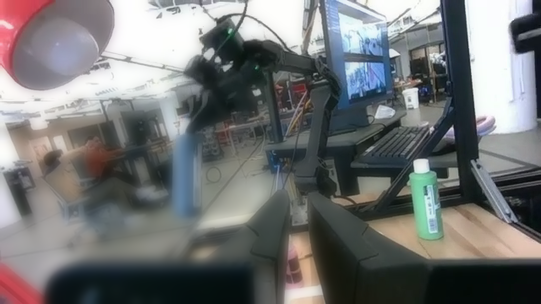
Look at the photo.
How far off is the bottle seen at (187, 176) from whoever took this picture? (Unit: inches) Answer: 17.2
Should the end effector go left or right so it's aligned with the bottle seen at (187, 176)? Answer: left
